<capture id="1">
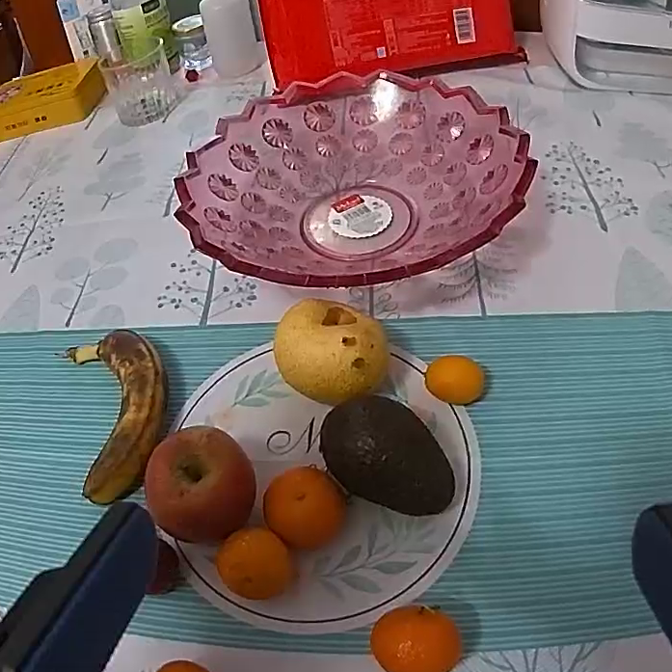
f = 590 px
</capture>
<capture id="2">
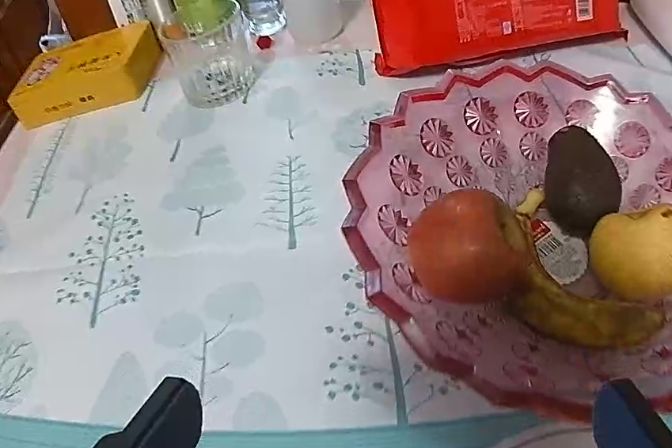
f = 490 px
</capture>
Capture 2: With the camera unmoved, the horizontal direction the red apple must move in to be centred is left.
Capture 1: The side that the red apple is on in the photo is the left.
